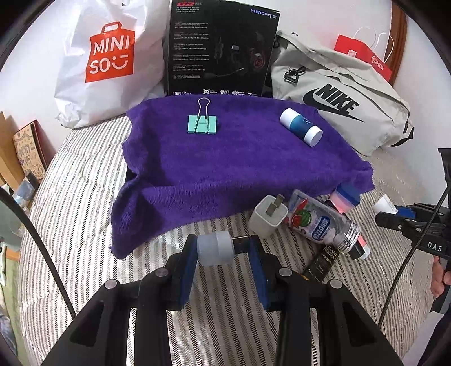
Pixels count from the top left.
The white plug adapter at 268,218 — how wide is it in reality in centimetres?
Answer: 2.7
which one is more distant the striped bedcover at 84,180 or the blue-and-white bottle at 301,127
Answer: blue-and-white bottle
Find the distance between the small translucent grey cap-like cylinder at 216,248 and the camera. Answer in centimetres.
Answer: 10.5
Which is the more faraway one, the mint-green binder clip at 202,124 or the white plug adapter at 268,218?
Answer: mint-green binder clip
